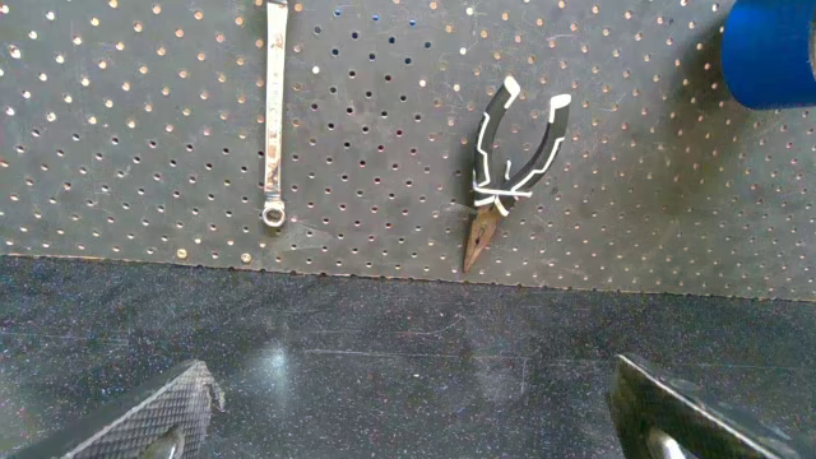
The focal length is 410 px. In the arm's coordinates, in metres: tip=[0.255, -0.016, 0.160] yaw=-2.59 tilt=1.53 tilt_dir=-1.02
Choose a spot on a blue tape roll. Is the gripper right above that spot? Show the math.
Blue tape roll: at (769, 24)
Spot straight below the gripper: below the image
Error right in the image ≈ 0.211 m
Error up in the image ≈ 0.245 m
Image right, in the arm's axes = (cos(yaw), sin(yaw)) = (cos(-2.59), sin(-2.59)) = (-0.852, -0.524)
Image up, in the arm's axes = (-sin(yaw), cos(yaw)) = (0.524, -0.852)
Move = error right · image right + error up · image up = 0.211 · (-0.852, -0.524) + 0.245 · (0.524, -0.852) = (-0.051, -0.319) m
Goal = tip + move = (0.255, -0.016) + (-0.051, -0.319) = (0.204, -0.335) m
Distance to move = √((-0.051)² + (-0.319)²) = 0.323 m
Lined up (within 0.02 m)? 0.323 ≥ 0.02, so no
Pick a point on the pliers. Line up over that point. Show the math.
Pliers: at (497, 191)
Spot straight below the gripper: below the image
Error right in the image ≈ 0.064 m
Error up in the image ≈ 0.217 m
Image right, in the arm's axes = (cos(yaw), sin(yaw)) = (cos(-2.59), sin(-2.59)) = (-0.852, -0.524)
Image up, in the arm's axes = (-sin(yaw), cos(yaw)) = (0.524, -0.852)
Move = error right · image right + error up · image up = 0.064 · (-0.852, -0.524) + 0.217 · (0.524, -0.852) = (0.059, -0.218) m
Goal = tip + move = (0.255, -0.016) + (0.059, -0.218) = (0.314, -0.234) m
Distance to move = √(0.059² + (-0.218)²) = 0.226 m
Lined up already (within 0.02 m)? 0.226 ≥ 0.02, so no
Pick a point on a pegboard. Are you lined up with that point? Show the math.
Pegboard: at (667, 209)
Spot straight below the gripper: below the image
Error right in the image ≈ 0.231 m
Error up in the image ≈ 0.278 m
Image right, in the arm's axes = (cos(yaw), sin(yaw)) = (cos(-2.59), sin(-2.59)) = (-0.852, -0.524)
Image up, in the arm's axes = (-sin(yaw), cos(yaw)) = (0.524, -0.852)
Move = error right · image right + error up · image up = 0.231 · (-0.852, -0.524) + 0.278 · (0.524, -0.852) = (-0.051, -0.358) m
Goal = tip + move = (0.255, -0.016) + (-0.051, -0.358) = (0.204, -0.374) m
Distance to move = √((-0.051)² + (-0.358)²) = 0.362 m
Lined up (within 0.02 m)? 0.362 ≥ 0.02, so no
